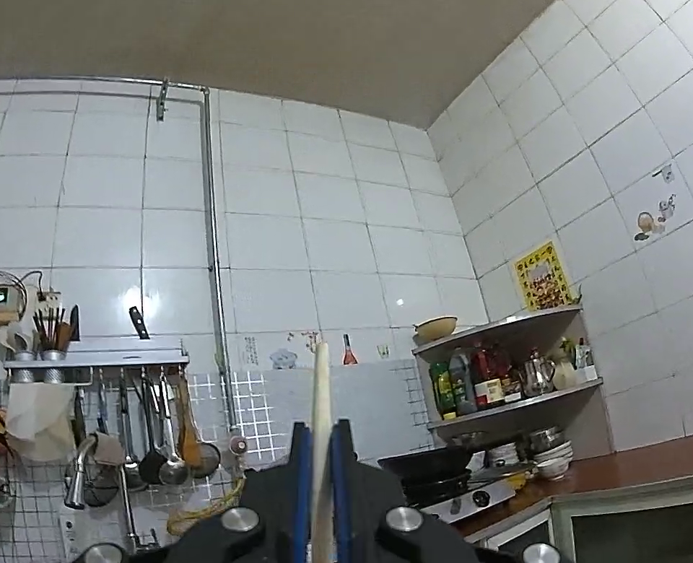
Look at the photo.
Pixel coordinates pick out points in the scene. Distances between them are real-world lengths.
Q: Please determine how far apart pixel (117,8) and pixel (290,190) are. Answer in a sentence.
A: In the real scene, pixel (117,8) and pixel (290,190) are separated by 1.11 meters, point to point.
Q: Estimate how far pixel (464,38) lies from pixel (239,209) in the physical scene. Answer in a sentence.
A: As the crow flies, pixel (239,209) to pixel (464,38) is 1.40 meters.
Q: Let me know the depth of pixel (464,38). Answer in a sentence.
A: The camera is separated from pixel (464,38) by 1.94 meters.
